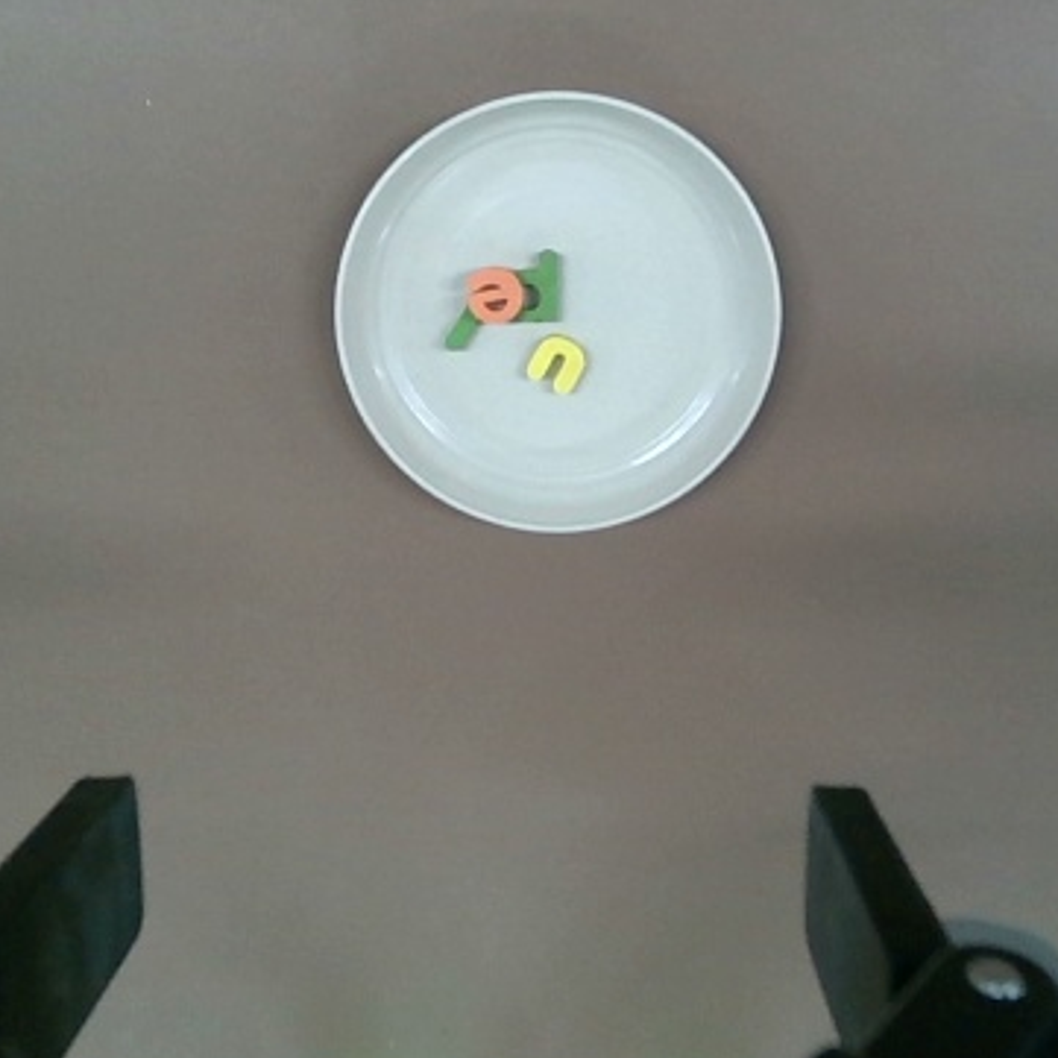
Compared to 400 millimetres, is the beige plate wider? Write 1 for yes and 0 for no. 0
